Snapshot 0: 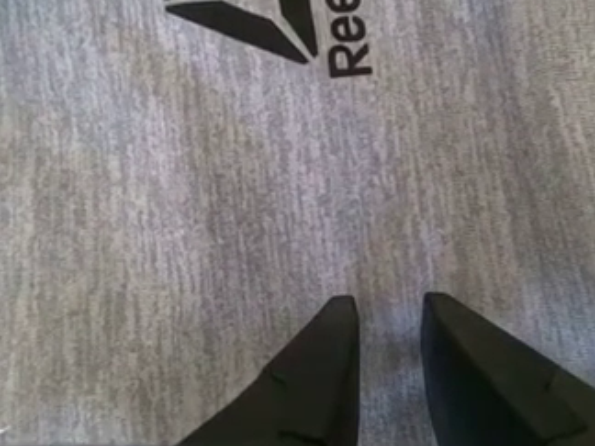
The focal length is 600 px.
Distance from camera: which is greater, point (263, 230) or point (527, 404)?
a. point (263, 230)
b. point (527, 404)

a

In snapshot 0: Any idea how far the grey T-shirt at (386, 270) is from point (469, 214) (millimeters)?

18 mm

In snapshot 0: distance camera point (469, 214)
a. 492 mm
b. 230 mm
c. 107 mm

c

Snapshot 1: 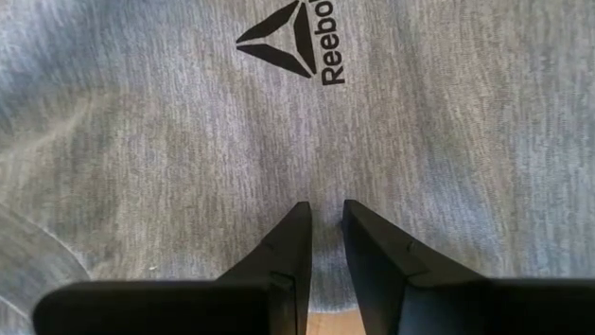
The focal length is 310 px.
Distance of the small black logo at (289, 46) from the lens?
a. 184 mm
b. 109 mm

b

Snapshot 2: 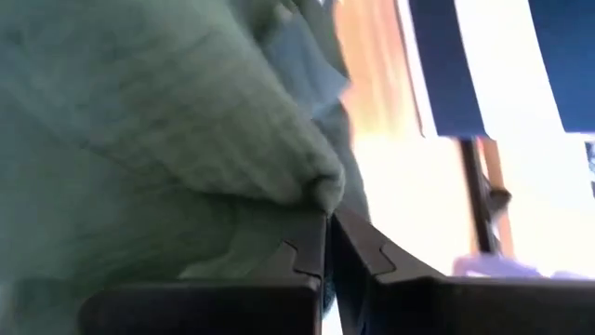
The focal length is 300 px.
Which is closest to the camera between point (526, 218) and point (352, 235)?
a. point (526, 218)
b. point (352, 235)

b

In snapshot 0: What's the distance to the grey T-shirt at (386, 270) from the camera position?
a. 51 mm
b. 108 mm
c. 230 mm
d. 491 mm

b

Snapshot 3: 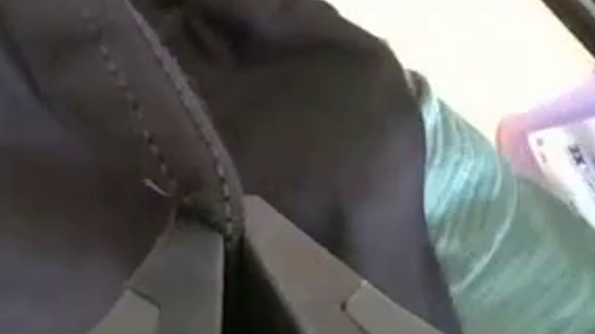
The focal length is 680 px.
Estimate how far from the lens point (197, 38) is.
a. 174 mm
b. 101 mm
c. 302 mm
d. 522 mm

c

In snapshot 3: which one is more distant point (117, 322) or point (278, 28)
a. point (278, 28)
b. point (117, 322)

a

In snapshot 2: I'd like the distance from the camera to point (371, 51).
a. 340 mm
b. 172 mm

a

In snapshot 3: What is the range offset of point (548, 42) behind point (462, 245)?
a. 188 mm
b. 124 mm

b

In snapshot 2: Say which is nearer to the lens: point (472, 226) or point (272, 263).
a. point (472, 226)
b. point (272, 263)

b

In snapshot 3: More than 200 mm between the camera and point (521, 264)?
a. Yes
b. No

a

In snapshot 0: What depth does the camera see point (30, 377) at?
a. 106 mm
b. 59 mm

a

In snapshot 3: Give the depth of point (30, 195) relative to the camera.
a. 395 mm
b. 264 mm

b

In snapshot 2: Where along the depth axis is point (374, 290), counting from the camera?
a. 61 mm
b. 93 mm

a

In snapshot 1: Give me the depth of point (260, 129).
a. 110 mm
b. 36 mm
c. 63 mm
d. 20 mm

a

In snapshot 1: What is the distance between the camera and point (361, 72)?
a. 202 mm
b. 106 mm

b

